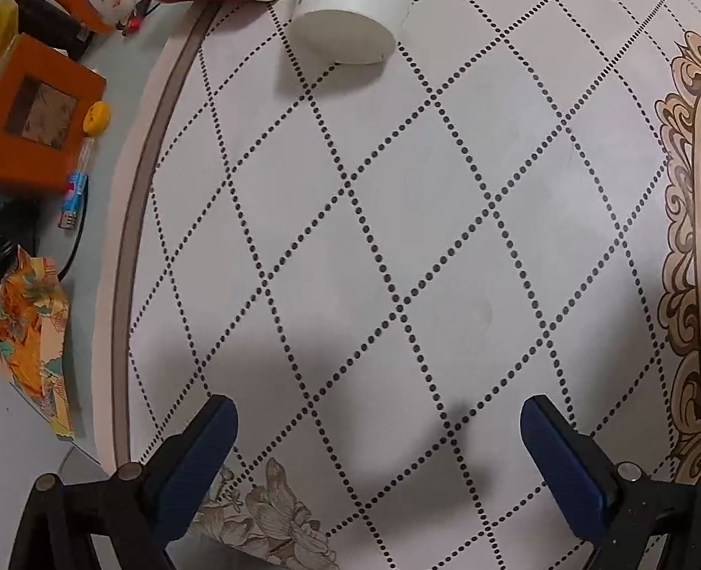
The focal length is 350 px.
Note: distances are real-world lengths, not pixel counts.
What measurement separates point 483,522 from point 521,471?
35 mm

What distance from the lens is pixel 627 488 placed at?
5.2cm

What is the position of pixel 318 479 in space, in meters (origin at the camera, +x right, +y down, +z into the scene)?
(-0.018, 0.099, 0.158)

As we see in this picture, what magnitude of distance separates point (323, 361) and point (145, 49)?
0.987 ft

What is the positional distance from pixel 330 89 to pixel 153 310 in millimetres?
161

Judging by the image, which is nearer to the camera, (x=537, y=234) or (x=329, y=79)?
(x=537, y=234)

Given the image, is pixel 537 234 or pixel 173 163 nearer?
pixel 537 234

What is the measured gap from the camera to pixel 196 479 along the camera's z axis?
0.080 metres

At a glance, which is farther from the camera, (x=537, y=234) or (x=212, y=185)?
(x=212, y=185)

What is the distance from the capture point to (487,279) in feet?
0.472

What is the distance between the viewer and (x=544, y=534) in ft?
0.419

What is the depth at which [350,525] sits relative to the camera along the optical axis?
15.3 centimetres

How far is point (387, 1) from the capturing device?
4.65 inches

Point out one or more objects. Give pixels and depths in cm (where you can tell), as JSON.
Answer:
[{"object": "orange box", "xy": [28, 115]}, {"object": "round table", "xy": [374, 228], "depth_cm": 15.7}]

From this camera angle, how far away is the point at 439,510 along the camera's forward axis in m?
0.143

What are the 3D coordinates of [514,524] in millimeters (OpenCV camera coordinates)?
(82, 123, 133)

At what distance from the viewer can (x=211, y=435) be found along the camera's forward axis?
0.092m

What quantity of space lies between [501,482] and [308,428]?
0.099 m
